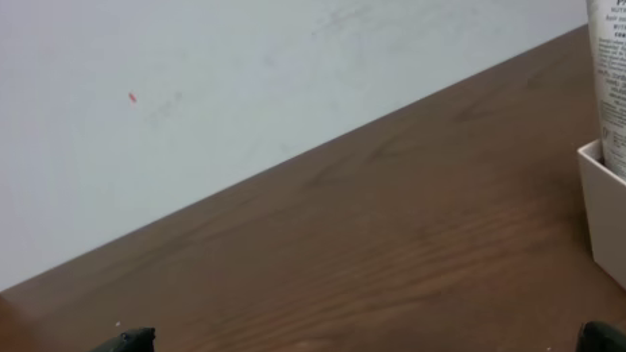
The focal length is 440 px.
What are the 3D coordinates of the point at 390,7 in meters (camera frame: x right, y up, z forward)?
(0.100, 0.215, 0.558)

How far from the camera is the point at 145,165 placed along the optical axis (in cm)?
63.6

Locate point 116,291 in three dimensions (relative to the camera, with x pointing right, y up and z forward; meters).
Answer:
(-0.235, -0.140, 0.548)

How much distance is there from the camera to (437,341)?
28.4 cm

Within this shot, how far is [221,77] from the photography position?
587mm

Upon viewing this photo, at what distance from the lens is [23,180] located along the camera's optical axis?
634 millimetres

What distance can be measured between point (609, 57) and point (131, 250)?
60.4cm

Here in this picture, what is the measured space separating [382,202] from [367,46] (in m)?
0.236

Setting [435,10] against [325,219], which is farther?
[435,10]

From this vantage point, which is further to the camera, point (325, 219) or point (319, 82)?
point (319, 82)

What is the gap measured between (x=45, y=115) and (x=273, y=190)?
0.304 meters

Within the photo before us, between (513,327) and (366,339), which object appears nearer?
(513,327)

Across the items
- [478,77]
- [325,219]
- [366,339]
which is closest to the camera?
[366,339]

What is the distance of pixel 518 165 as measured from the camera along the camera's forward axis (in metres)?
0.399

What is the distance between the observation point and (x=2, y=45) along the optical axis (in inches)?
21.90

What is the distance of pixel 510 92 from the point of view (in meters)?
0.520

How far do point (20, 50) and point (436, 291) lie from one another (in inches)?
21.73

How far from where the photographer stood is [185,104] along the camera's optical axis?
1.968 feet

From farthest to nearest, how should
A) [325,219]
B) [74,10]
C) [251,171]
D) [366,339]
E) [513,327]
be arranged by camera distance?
[251,171], [74,10], [325,219], [366,339], [513,327]

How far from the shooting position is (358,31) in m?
0.569

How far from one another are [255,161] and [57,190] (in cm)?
27.6

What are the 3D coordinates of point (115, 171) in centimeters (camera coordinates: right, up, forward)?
(-27.1, 0.5, 63.7)

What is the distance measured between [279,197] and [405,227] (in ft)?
0.673
